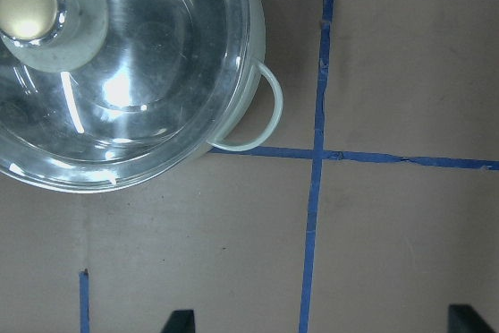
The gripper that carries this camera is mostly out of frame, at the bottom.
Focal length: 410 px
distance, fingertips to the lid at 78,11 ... 219 millimeters
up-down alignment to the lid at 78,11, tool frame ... 142 millimeters up
